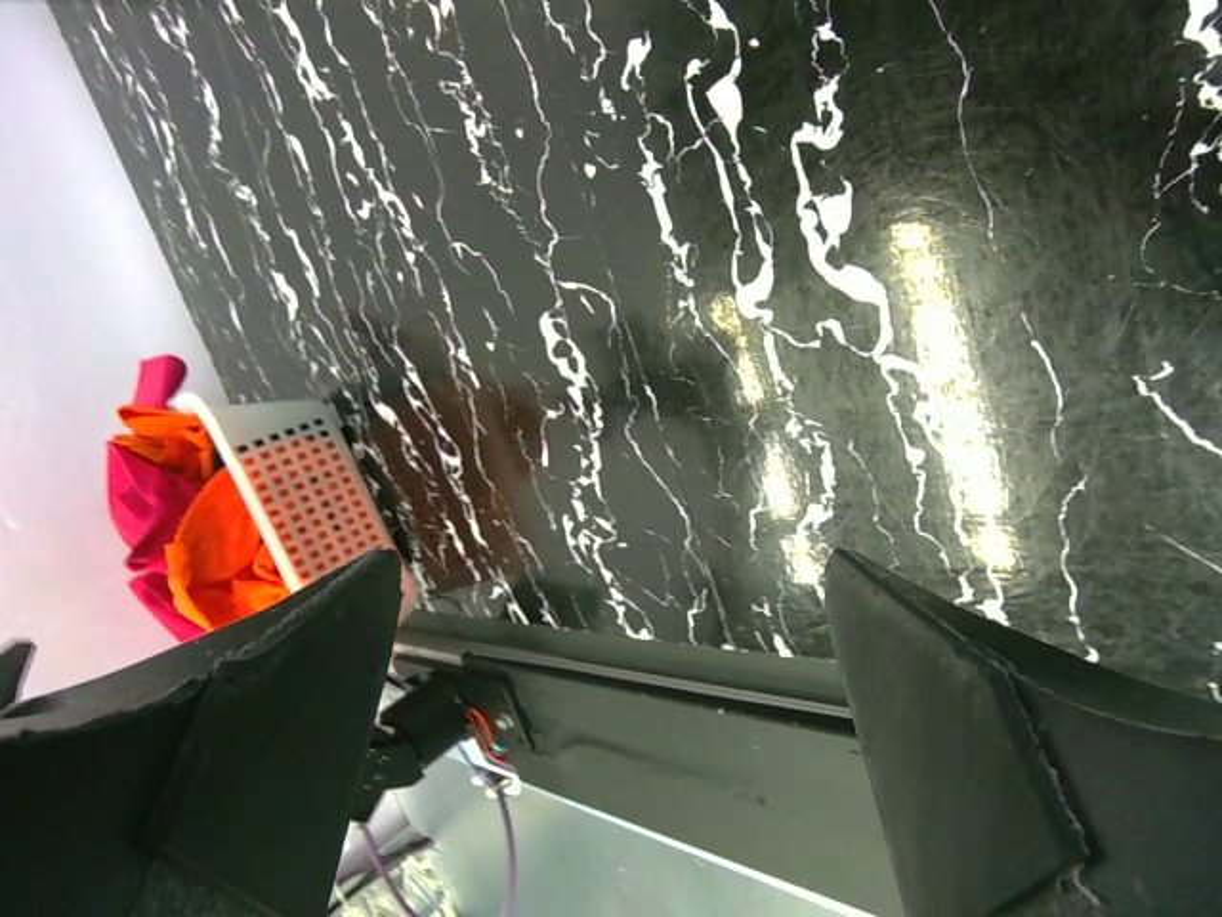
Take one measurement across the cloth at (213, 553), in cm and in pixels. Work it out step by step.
Actual size ≈ 6.7 cm
Edges: (168, 576), (256, 532)
Size in pixels = √((256 - 168)² + (576 - 532)²) = 98 px
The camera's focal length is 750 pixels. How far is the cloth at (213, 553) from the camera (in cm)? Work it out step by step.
Depth = focal length × actual size / size in pixels = 750 × 6.7 / 98 = 51.3 cm
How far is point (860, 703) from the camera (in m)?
0.129
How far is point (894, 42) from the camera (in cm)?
24.1
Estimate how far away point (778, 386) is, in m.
0.323
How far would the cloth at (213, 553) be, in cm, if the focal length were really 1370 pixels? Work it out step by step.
Depth = focal length × actual size / size in pixels = 1370 × 6.7 / 98 = 93.7 cm
